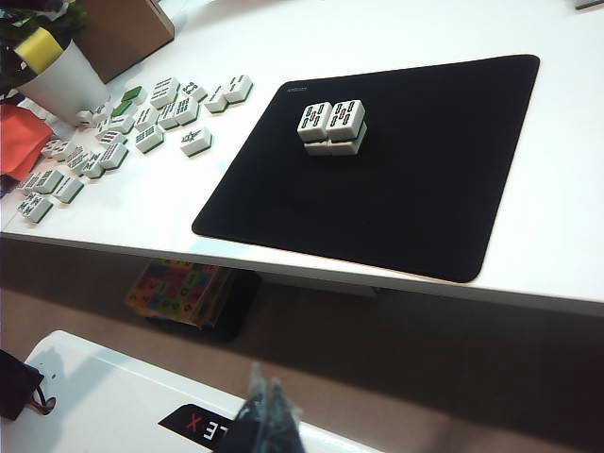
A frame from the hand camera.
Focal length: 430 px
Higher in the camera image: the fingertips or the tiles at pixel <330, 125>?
The tiles at pixel <330, 125> is higher in the camera image.
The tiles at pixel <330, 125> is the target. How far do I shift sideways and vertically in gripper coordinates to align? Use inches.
Move the gripper 1.1 in to the right and 3.0 in down.
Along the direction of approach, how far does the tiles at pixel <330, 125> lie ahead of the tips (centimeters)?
The tiles at pixel <330, 125> is 40.9 cm ahead.
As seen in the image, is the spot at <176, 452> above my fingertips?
No.
